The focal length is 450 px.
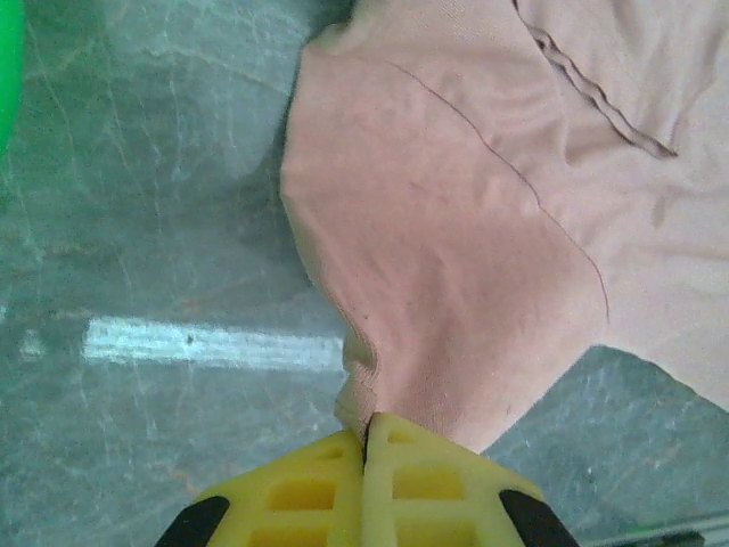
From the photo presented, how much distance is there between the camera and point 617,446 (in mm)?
374

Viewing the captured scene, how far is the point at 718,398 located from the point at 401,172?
0.37 m

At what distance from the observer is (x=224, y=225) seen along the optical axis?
0.614 ft

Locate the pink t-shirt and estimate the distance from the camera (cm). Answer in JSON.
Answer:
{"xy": [456, 262], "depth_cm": 23.6}

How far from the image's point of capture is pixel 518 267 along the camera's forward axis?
0.823ft

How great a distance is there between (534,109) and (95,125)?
0.645 feet

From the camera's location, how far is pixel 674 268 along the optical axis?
0.31 metres

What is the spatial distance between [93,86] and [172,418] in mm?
143

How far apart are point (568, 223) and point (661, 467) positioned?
311mm

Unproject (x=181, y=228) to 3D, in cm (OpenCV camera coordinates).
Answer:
(-7.2, -1.9, 18.1)

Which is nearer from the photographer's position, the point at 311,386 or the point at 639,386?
the point at 311,386

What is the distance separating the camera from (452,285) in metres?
0.23

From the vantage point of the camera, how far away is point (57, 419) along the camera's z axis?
0.614 feet

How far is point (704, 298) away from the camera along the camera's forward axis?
32.9 cm

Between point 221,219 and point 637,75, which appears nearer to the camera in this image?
point 221,219

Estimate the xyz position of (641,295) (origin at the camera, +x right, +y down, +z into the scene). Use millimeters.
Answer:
(192, 14, 302)

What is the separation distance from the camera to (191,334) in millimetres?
198

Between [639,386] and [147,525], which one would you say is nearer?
[147,525]
